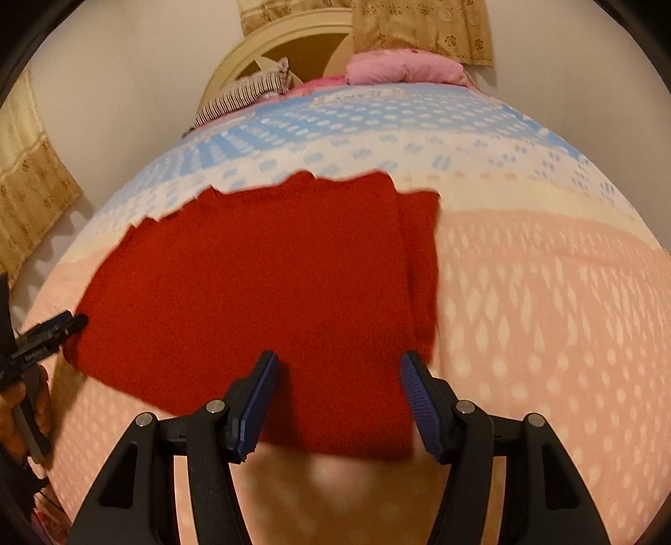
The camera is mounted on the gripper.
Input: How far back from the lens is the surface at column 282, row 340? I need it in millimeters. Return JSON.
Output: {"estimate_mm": 142}
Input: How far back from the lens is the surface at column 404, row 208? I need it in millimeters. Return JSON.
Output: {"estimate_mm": 195}
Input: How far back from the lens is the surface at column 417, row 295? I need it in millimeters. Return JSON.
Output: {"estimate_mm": 144}
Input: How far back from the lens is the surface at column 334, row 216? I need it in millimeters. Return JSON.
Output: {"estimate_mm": 203}
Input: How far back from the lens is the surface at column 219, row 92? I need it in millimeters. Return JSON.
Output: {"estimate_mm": 1131}
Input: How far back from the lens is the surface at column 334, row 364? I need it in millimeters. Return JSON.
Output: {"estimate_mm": 127}
